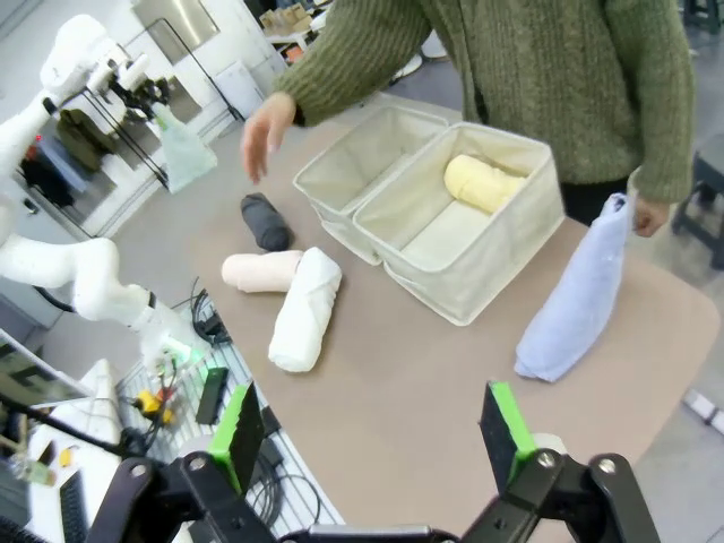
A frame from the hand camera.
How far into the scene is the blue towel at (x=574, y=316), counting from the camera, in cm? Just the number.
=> 46.3
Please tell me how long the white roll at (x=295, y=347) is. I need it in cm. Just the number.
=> 22.0
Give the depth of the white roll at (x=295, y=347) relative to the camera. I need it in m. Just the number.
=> 0.652
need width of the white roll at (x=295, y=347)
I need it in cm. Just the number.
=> 8.2
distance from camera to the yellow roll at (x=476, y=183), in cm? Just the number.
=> 67.8
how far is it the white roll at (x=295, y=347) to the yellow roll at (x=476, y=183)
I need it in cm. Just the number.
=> 41.1
